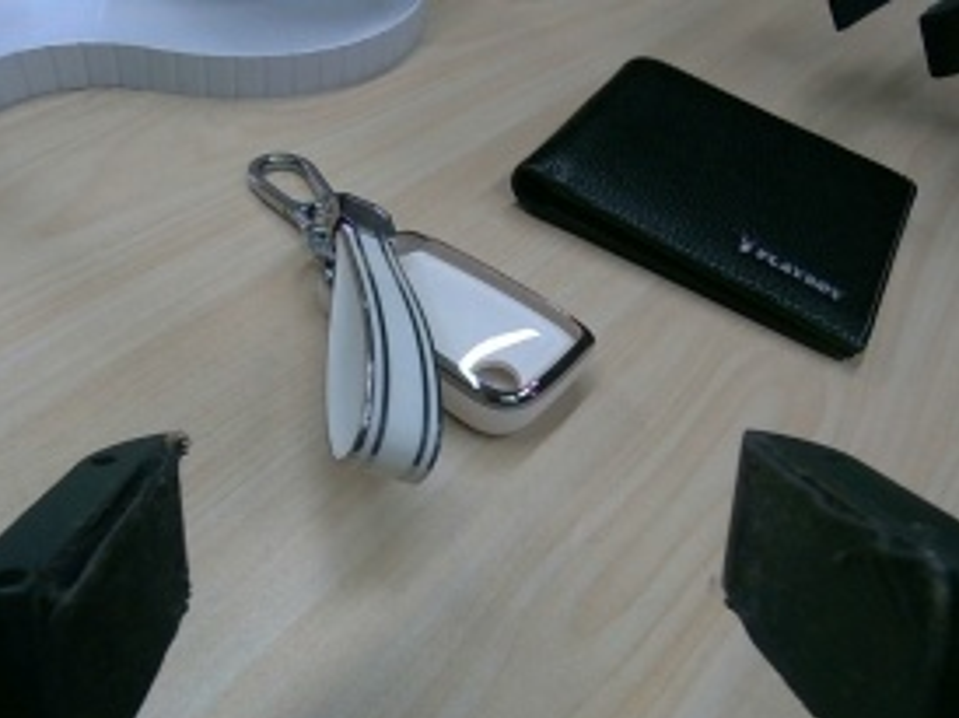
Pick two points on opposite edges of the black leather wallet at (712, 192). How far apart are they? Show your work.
True size ~ 11.2 cm
Edges: (564, 123), (888, 275)
Apparent size = sqrt((888 - 564)**2 + (275 - 123)**2) = 358 px
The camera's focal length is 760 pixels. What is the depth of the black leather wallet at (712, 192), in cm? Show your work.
Depth = focal length * true size / apparent size = 760 * 11.2 / 358 = 23.8 cm
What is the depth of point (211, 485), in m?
0.17
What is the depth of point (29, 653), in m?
0.06
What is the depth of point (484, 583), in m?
0.16
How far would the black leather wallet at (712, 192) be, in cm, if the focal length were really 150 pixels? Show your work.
Depth = focal length * true size / apparent size = 150 * 11.2 / 358 = 4.7 cm
